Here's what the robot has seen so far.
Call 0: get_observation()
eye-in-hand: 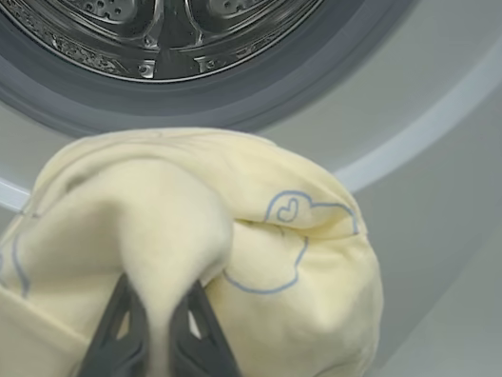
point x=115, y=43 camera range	35.8 cm
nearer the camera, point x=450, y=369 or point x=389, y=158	Point x=389, y=158
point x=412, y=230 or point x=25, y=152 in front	Point x=25, y=152
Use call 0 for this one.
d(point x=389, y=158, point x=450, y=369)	37.9 cm
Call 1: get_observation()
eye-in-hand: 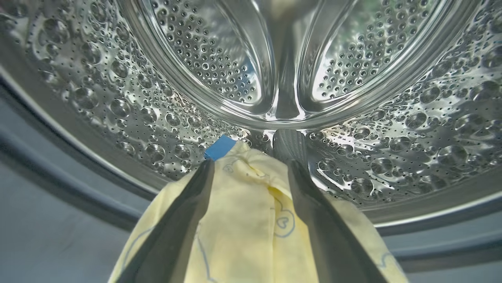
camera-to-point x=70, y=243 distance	10.3 cm
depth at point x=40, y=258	9.0 cm
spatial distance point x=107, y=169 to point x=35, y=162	4.7 cm
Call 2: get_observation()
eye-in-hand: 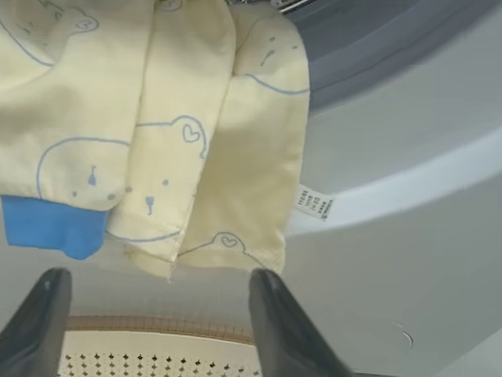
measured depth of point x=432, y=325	42.5 cm
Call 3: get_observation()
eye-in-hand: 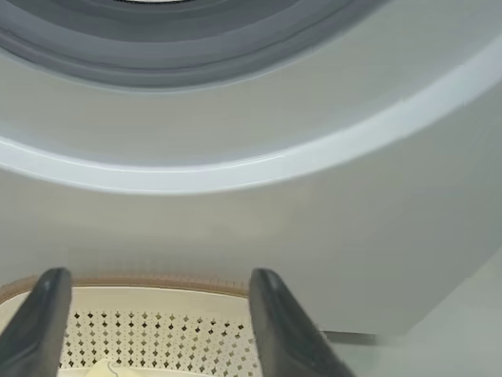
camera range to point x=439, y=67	29.9 cm
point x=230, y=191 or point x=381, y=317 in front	Point x=230, y=191
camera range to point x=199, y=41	27.7 cm
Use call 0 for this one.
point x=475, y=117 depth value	34.8 cm
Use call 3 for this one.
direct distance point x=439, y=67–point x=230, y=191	14.9 cm
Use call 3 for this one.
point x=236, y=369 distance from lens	46.8 cm
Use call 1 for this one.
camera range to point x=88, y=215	12.1 cm
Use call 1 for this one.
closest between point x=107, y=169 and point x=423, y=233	Point x=423, y=233
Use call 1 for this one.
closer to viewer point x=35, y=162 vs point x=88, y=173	Point x=35, y=162
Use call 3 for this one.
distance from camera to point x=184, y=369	47.1 cm
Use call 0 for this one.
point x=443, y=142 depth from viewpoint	35.8 cm
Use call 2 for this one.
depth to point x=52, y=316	8.3 cm
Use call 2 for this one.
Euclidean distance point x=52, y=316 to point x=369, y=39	19.8 cm
